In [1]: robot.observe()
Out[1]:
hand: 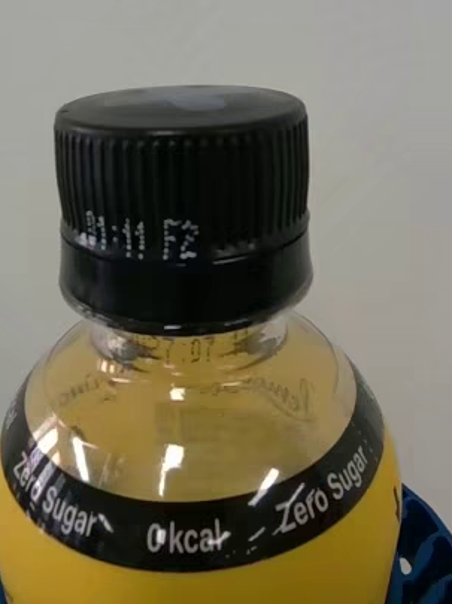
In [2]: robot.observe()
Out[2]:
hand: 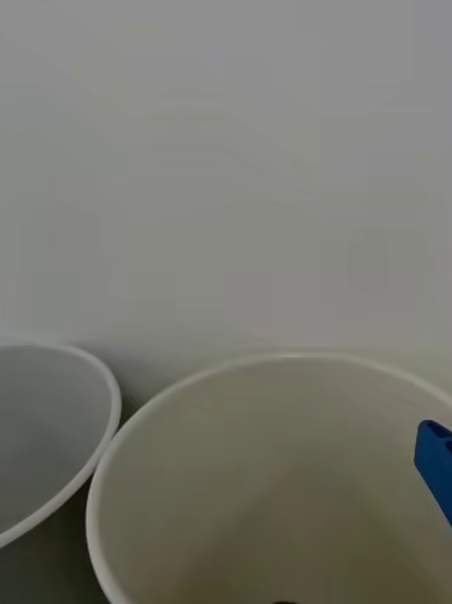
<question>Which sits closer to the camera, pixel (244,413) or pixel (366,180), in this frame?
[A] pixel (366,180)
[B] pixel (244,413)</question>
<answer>A</answer>
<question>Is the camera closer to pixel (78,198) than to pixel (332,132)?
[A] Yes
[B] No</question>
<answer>B</answer>
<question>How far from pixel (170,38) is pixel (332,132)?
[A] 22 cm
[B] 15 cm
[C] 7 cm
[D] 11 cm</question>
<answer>D</answer>
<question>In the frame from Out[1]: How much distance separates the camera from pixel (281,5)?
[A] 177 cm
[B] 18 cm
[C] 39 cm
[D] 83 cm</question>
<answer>B</answer>
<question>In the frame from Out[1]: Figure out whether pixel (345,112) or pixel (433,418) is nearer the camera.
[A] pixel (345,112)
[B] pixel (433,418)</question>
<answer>A</answer>
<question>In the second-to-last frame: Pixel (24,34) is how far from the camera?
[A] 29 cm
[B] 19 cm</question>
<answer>B</answer>
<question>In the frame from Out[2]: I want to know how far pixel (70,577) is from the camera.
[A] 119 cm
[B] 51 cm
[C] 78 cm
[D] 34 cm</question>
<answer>D</answer>
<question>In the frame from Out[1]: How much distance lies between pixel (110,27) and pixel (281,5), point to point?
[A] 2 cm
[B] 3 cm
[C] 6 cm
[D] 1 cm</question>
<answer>C</answer>
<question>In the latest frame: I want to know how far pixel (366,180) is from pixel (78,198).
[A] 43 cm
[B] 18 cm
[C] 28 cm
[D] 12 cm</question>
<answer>B</answer>
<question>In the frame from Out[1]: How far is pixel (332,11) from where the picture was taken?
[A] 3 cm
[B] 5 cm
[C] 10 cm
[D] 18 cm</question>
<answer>D</answer>
